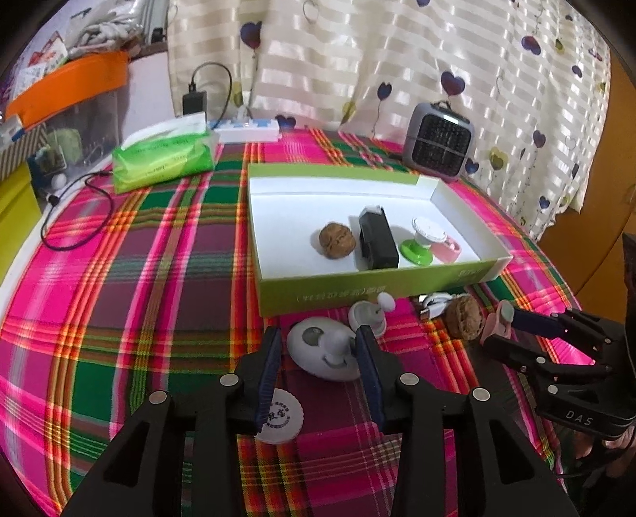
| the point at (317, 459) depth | 95 mm |
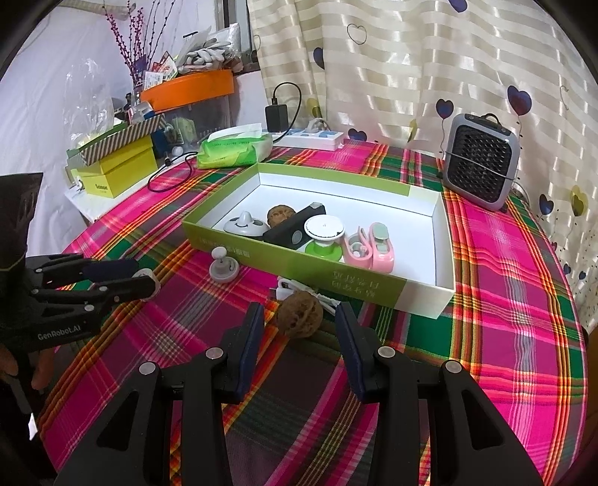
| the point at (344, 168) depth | 358 mm |
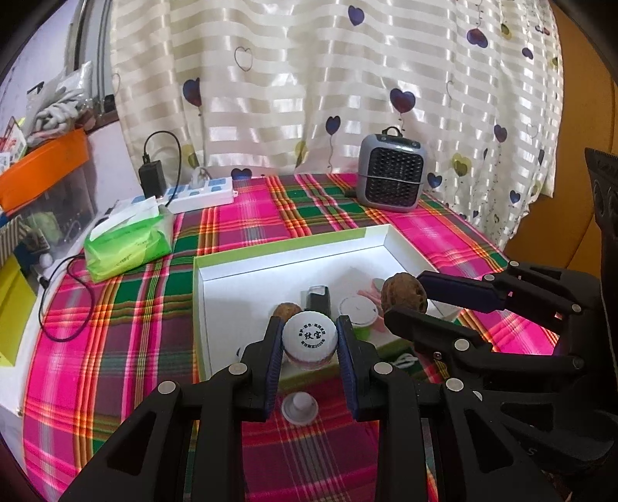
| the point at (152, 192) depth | 352 mm |
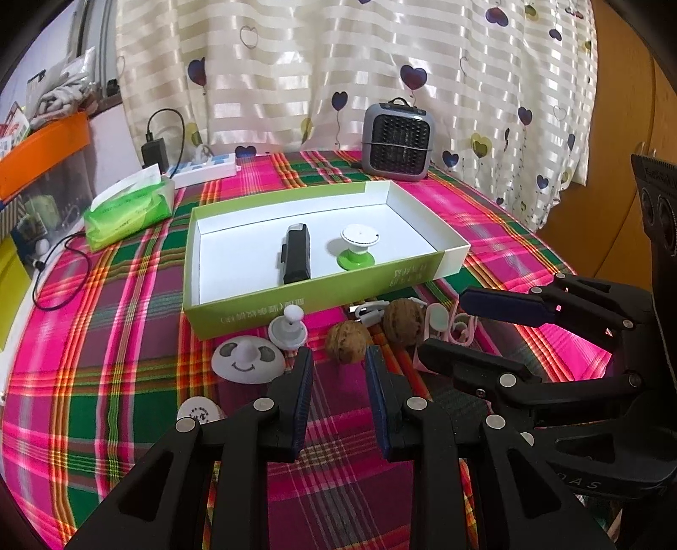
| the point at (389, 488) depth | 108 mm |
